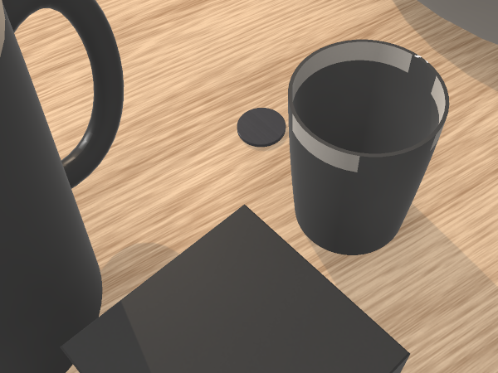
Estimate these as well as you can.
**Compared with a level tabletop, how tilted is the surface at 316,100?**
~88°.

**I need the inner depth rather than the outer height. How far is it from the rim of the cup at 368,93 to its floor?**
~2.3 inches.

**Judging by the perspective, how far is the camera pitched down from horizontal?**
~55°.

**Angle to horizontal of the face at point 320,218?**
~87°.

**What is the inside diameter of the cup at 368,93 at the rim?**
~1.8 inches.

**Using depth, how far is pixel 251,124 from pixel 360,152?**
~1.9 inches.

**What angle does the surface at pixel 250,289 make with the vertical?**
~90°.

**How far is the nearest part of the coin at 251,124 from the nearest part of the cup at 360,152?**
~0.9 inches.

